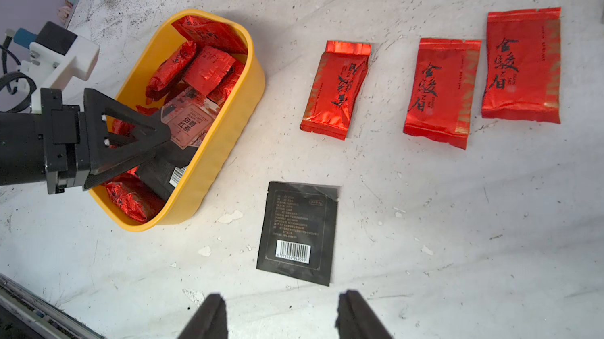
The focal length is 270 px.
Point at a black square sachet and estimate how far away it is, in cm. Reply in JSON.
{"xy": [302, 207], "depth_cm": 28.7}
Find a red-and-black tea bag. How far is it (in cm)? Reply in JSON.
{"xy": [522, 32], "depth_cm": 25.1}
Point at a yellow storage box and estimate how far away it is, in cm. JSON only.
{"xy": [181, 207], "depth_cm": 29.6}
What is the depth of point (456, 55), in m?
0.268
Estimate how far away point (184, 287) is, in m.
0.315
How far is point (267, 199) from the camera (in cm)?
30.6
